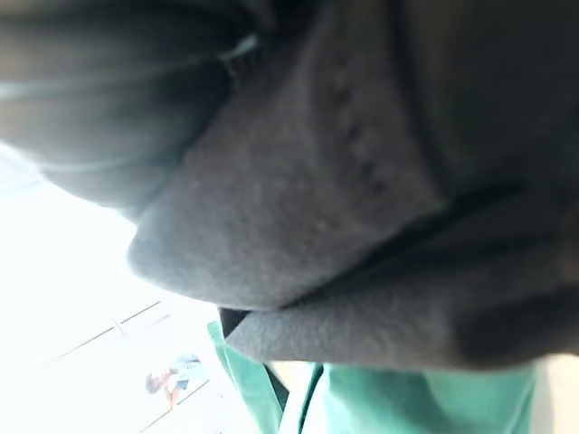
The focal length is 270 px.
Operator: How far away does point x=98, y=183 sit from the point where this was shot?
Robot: 2.7 inches
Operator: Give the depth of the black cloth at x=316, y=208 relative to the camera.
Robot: 2.4 inches
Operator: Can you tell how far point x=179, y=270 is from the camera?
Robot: 3.1 inches
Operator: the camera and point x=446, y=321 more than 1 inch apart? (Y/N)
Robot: Y
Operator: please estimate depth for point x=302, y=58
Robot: 1.9 inches
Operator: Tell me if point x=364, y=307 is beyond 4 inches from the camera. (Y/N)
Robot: N
